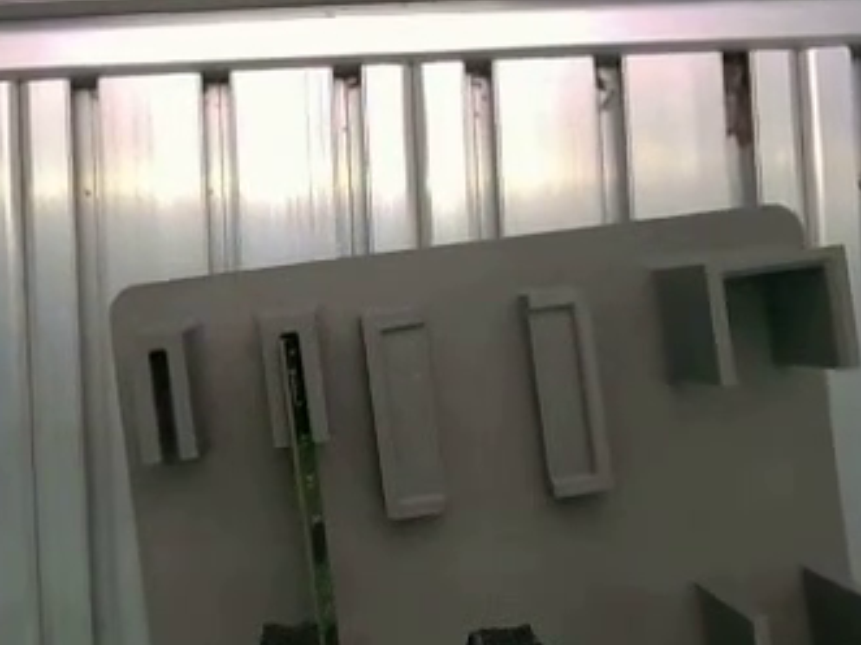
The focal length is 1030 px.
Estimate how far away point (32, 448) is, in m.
0.308
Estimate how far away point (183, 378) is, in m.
0.280
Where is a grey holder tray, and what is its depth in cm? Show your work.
Location: (576, 430)
Edges: (150, 604), (842, 514)
Span in the image = √((842 - 150)² + (604 - 514)²) = 698 px
Real span ≈ 20.5 cm
Depth = focal length × real span / span in the image = 1030 × 20.5 / 698 = 30.3 cm
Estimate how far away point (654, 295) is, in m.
0.304
